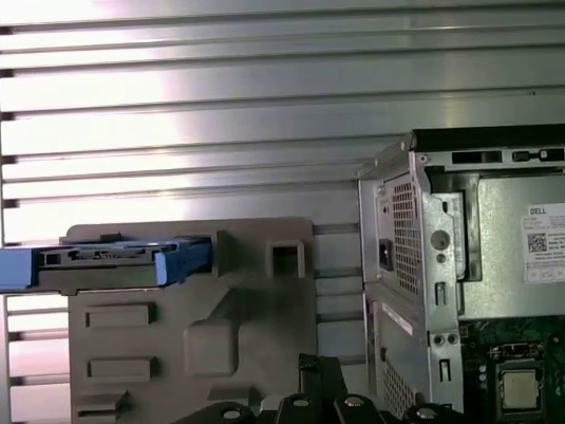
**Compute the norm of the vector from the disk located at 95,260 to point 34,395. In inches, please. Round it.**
roughly 9 inches

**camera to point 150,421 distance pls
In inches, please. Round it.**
roughly 15 inches

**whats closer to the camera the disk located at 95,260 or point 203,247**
the disk located at 95,260

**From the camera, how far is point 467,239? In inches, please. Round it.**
roughly 8 inches

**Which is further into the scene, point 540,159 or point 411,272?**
point 411,272

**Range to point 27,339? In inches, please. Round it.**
roughly 15 inches

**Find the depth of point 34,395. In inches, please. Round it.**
roughly 15 inches

